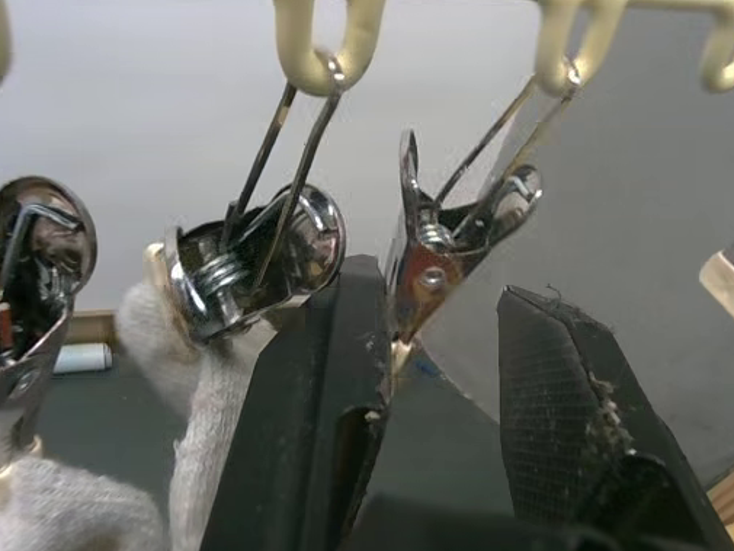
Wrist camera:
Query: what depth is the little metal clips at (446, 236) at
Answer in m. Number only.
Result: 0.110
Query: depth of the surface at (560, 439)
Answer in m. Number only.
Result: 0.073
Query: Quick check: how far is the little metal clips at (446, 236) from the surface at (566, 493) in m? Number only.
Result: 0.054
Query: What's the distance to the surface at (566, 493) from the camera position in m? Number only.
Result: 0.070
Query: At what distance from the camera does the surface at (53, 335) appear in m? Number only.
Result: 0.096
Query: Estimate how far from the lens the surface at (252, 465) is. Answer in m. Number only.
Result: 0.063
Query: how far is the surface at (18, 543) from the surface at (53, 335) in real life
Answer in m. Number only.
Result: 0.034
